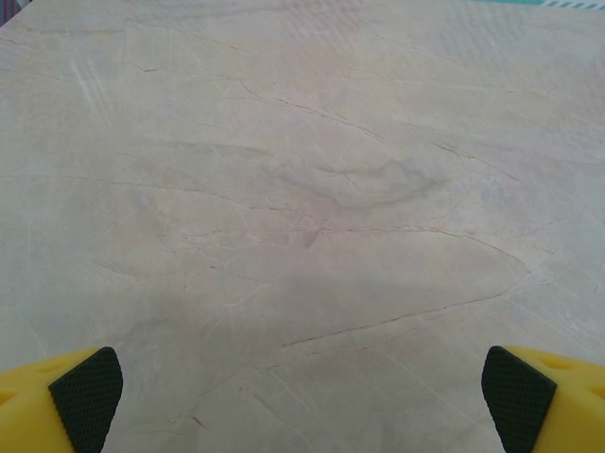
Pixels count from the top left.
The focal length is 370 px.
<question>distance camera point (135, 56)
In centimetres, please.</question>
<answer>26.8 centimetres.</answer>
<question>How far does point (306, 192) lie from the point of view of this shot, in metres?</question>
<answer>0.195 metres.</answer>
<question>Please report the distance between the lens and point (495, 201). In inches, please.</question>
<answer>7.7 inches.</answer>
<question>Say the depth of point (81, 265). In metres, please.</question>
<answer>0.166 metres.</answer>
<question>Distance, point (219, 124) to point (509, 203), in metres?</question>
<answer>0.170 metres.</answer>
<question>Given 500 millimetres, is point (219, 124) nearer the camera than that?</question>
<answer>Yes.</answer>
